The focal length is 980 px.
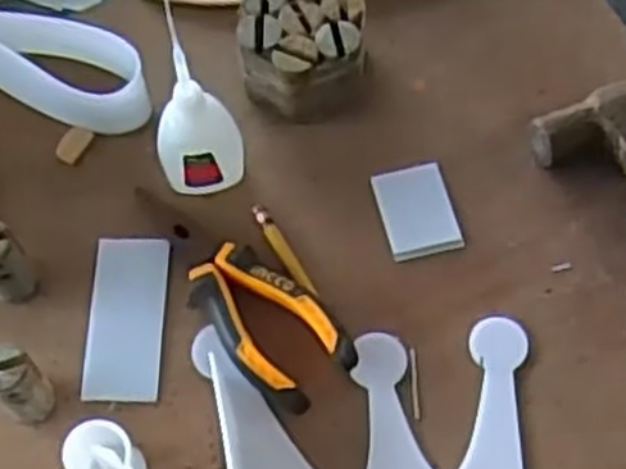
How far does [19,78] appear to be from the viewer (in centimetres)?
56.7

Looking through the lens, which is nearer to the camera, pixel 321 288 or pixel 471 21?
pixel 321 288

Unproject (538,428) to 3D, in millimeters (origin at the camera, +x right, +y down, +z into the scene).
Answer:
(112, 96, 483)

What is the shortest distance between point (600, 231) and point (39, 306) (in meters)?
0.31

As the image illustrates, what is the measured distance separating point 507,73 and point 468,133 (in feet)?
0.17

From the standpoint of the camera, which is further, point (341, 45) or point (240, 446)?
point (341, 45)

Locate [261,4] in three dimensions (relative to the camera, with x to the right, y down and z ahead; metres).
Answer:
(-0.029, -0.128, 0.554)

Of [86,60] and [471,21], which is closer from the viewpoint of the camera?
[86,60]

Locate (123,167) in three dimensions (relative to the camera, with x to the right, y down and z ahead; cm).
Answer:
(-10.9, -3.9, 56.7)

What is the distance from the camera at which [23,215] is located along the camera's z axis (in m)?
0.55

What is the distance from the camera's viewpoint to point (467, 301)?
1.706ft

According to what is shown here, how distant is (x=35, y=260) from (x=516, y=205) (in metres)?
0.27

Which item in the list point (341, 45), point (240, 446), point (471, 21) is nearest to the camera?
point (240, 446)

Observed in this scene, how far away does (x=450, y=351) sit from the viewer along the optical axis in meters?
0.51

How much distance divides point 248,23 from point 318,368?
0.643ft

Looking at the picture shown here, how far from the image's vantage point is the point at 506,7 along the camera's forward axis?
0.62m

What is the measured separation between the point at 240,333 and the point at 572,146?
0.21 meters

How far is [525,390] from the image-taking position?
49.4 cm

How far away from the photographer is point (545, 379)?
0.49 m

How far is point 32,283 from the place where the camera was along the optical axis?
0.53 metres

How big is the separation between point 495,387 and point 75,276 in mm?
233

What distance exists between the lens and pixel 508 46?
60.3 cm

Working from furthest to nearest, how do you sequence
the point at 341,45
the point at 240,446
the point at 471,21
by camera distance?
the point at 471,21
the point at 341,45
the point at 240,446
